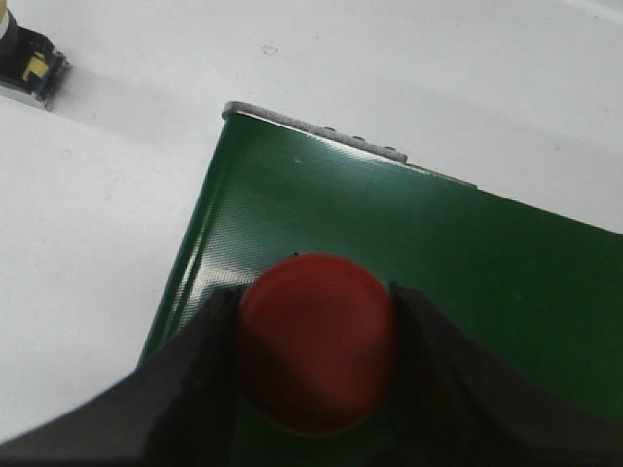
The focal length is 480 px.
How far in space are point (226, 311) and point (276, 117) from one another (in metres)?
0.111

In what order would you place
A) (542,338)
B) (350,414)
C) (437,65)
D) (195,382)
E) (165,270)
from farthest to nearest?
(437,65) → (165,270) → (542,338) → (350,414) → (195,382)

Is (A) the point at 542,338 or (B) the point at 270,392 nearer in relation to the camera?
(B) the point at 270,392

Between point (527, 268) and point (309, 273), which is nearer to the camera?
point (309, 273)

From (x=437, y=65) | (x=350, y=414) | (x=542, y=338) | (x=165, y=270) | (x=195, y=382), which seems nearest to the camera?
(x=195, y=382)

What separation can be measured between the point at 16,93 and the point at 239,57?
0.387 feet

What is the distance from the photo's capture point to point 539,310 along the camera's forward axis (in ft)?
0.652

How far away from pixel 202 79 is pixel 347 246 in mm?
143

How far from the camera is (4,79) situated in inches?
9.10

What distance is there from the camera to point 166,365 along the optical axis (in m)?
0.083

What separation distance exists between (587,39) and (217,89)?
9.30 inches

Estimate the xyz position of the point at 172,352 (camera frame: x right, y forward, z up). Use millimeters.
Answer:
(-26, 89, -26)

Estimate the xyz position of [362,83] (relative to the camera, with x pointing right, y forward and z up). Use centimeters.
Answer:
(3.0, 28.5, 7.7)

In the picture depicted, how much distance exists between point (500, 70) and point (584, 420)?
26.9 cm

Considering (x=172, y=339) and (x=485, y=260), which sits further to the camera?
(x=485, y=260)

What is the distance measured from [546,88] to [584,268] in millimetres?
141

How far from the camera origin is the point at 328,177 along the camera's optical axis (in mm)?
199

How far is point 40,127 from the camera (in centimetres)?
26.0

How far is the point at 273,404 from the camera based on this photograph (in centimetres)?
10.8

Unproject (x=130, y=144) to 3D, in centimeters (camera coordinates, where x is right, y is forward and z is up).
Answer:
(-9.9, 26.3, 3.7)

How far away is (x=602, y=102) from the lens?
0.984ft

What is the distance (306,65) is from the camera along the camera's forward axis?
11.16 inches

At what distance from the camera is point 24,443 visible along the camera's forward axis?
0.201 ft
